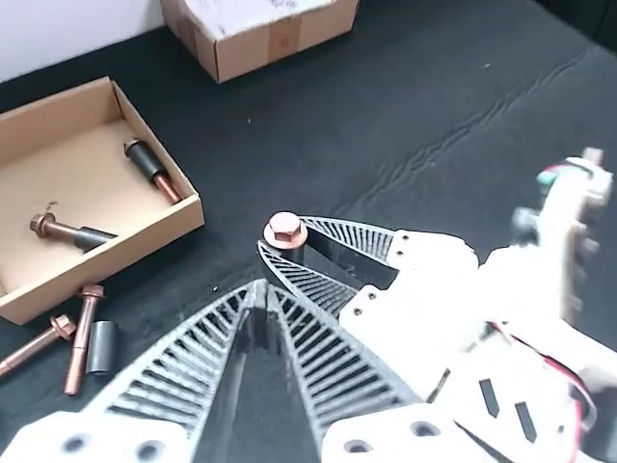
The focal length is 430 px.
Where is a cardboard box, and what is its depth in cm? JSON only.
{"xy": [184, 217], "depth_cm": 35.4}
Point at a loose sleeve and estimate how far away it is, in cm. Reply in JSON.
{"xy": [101, 345], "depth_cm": 31.5}
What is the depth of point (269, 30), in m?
0.452
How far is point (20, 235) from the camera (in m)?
0.364
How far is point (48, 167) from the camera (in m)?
0.396
